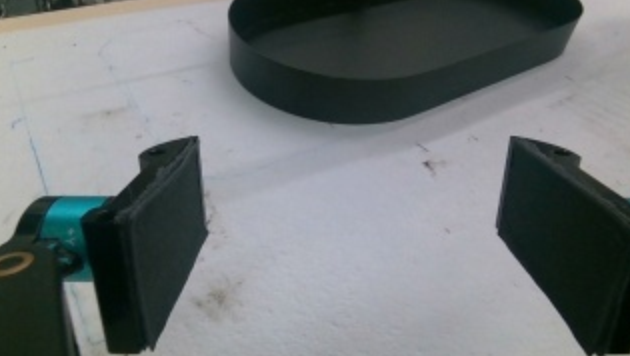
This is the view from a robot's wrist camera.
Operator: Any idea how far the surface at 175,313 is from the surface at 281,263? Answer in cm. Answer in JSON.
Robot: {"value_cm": 4.5}
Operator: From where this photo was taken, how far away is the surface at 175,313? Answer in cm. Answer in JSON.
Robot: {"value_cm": 16.1}
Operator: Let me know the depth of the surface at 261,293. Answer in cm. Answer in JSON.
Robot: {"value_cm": 16.9}
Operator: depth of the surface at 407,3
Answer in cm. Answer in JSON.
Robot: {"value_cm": 38.8}
